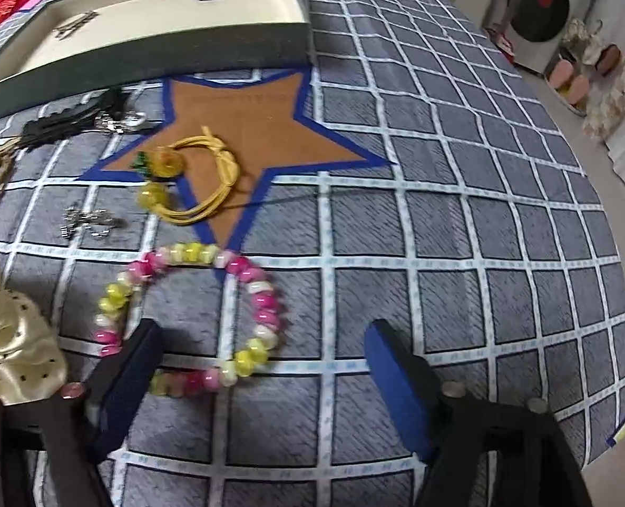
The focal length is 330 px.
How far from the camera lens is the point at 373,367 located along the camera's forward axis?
4.20 inches

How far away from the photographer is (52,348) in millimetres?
92

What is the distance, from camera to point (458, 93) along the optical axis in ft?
0.71

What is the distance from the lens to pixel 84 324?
11.0 centimetres

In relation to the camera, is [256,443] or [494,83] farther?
[494,83]

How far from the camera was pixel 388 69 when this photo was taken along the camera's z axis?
0.21 meters

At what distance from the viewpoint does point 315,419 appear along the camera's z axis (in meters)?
0.11

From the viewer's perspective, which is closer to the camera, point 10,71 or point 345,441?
point 345,441

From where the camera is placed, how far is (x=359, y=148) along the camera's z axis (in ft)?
0.55

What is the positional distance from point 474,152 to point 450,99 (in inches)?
2.23

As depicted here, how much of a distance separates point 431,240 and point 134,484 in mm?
167

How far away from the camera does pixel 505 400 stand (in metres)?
0.12

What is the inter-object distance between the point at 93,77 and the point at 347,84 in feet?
0.58

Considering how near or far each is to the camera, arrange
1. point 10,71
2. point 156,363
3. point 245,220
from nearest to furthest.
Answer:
point 156,363 → point 245,220 → point 10,71

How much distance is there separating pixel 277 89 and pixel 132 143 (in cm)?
9.5

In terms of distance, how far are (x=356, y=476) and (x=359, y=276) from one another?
0.272 ft

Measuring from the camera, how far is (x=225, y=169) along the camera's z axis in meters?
0.15

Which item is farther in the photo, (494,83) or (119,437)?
(494,83)

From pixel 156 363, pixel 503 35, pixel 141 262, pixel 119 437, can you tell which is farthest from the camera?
pixel 503 35

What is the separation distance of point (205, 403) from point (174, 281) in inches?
2.02

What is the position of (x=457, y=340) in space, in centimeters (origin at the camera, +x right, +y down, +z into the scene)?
(6.5, 3.8, 13.1)

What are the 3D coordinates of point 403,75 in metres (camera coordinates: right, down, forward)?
(0.073, -0.132, 0.212)

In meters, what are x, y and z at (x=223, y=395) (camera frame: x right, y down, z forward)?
(-0.032, 0.054, 0.110)
